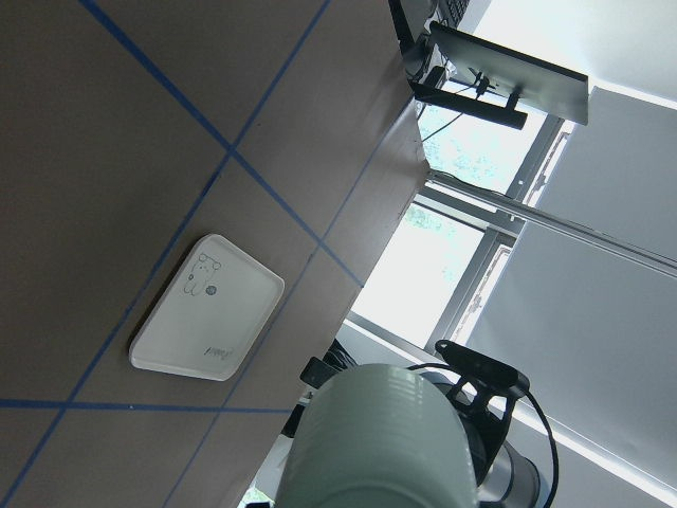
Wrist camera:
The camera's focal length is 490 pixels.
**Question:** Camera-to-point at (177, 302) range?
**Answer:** Around 28 inches

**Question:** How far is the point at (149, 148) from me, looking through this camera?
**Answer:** Around 22 inches

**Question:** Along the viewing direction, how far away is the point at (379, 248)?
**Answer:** Around 53 inches

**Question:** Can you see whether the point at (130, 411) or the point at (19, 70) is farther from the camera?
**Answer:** The point at (130, 411)

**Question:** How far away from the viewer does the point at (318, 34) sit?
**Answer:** Around 29 inches

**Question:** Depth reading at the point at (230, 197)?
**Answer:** Around 28 inches

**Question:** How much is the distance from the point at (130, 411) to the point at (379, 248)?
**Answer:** Around 31 inches

